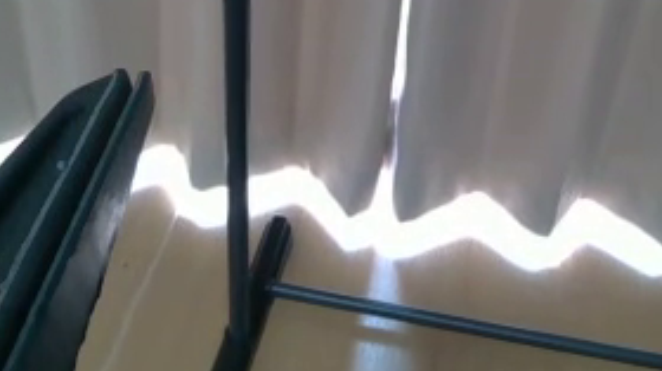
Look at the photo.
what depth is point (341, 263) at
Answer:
109.1 cm
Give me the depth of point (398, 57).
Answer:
101.6 cm
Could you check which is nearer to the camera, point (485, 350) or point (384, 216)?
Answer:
Point (485, 350)
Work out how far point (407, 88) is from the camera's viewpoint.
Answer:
102.2 cm
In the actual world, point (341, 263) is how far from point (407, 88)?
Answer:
26.3 cm
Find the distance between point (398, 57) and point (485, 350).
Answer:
39.9 cm
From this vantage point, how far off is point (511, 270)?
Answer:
109.7 cm
